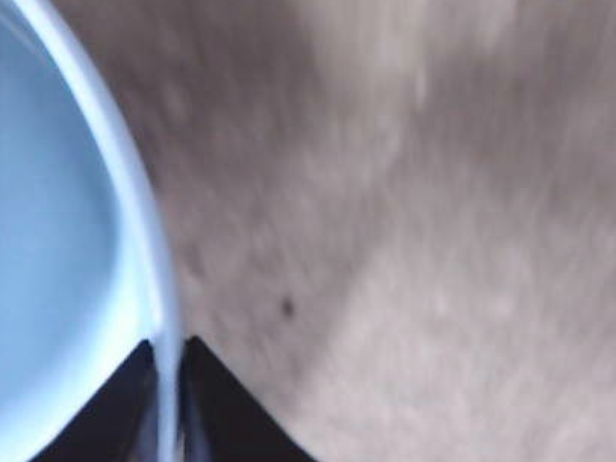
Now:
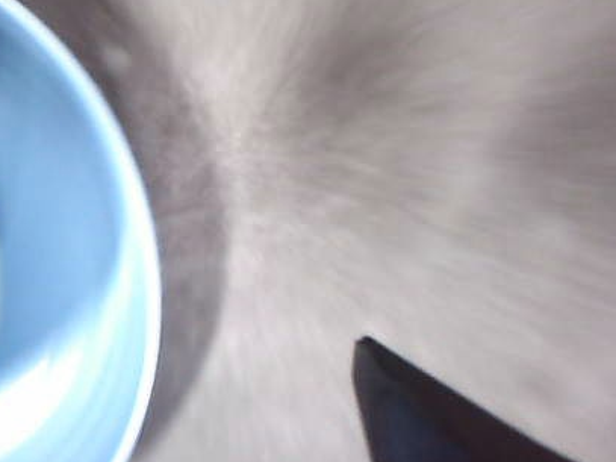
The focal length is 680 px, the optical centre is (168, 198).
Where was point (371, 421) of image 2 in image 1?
on the gripper
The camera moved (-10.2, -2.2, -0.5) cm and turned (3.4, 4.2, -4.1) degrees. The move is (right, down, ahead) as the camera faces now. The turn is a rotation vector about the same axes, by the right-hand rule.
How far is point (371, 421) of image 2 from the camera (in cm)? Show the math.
In image 1: it moves with the camera, so can't triangulate
Depth by eye ~ 11.3 cm
